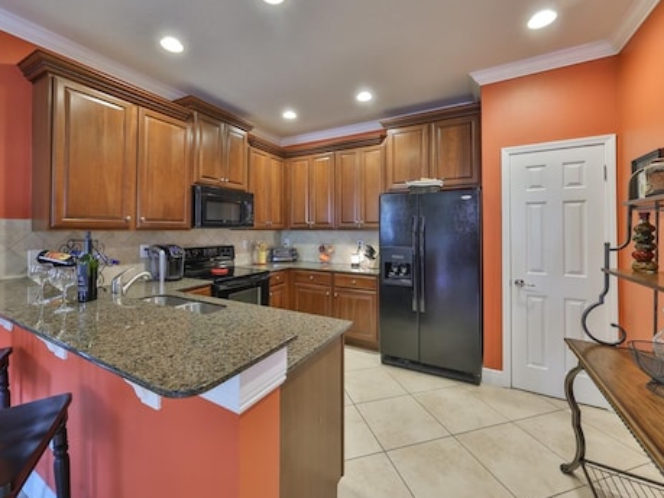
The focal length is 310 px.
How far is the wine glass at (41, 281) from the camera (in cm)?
155.0
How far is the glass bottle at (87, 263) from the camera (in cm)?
159.6
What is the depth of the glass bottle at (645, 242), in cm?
149.4
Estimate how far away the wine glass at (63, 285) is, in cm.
153.9
